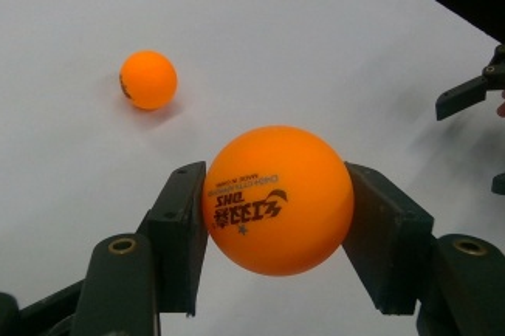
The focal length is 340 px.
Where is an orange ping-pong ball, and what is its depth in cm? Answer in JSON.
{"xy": [278, 198], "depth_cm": 8.2}
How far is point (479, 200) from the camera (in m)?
0.284
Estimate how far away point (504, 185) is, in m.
0.221
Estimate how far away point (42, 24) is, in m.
0.271
